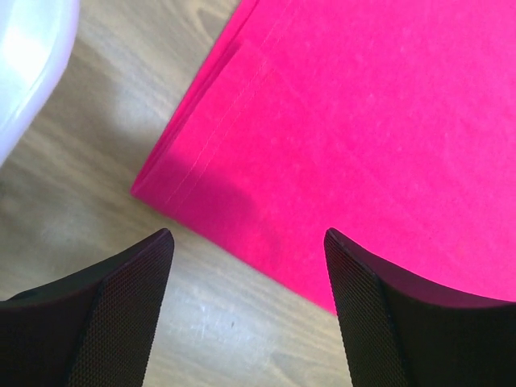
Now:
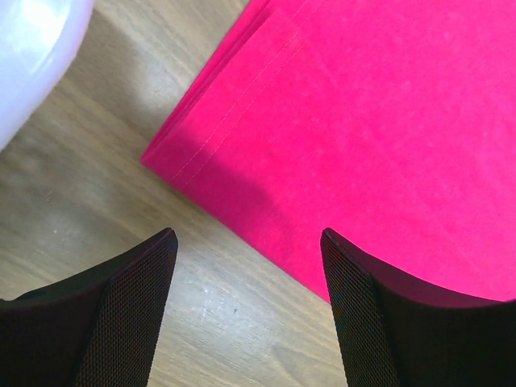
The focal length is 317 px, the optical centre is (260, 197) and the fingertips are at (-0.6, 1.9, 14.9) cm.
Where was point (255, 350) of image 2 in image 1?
[255, 360]
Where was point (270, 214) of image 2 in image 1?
[257, 229]
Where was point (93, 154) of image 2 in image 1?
[83, 190]
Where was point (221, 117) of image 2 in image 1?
[203, 143]
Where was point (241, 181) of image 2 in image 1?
[228, 200]
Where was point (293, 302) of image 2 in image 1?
[287, 310]
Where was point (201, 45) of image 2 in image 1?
[177, 80]
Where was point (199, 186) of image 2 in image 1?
[189, 209]
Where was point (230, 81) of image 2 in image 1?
[208, 110]
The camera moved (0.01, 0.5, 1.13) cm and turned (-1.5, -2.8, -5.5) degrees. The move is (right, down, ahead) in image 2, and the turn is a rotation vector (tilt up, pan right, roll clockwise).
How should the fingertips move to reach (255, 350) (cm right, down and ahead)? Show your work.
Same point in image 1: (255, 360)
Lens distortion: small
Corrected for the turn = (255, 360) rotated by (1.5, 2.8, 5.5) degrees = (255, 349)
Shift in y = 349 − 350 = -1 px, too small to triangulate
Depth by eye ≈ 20.0 cm
Right of the camera = (x − centre x) × depth ÷ focal length = (255 − 260) × 20.0 ÷ 317 = -0.3 cm
Down from the camera = (y − centre y) × depth ÷ focal length = (350 − 197) × 20.0 ÷ 317 = 9.7 cm
From the fingertips = (right, down, depth) − fingertips = (-0.3, 9.7, 20.0) − (-0.6, 1.9, 14.9) = (0.3, 7.8, 5.1) cm
Would closing now pinch that exact spot? no
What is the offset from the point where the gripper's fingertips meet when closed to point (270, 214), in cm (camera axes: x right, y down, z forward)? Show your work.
Same point in image 1: (257, 229)
Lens distortion: small
Corrected for the turn = (257, 229) rotated by (1.5, 2.8, 5.5) degrees = (270, 221)
Shift in y = 221 − 214 = 7 px, too small to triangulate
Depth by eye ≈ 18.1 cm
Right of the camera = (x − centre x) × depth ÷ focal length = (270 − 260) × 18.1 ÷ 317 = 0.6 cm
Down from the camera = (y − centre y) × depth ÷ focal length = (214 − 197) × 18.1 ÷ 317 = 1.0 cm
From the fingertips = (right, down, depth) − fingertips = (0.6, 1.0, 18.1) − (-0.6, 1.9, 14.9) = (1.2, -0.9, 3.2) cm
Would closing now pinch that exact spot? no
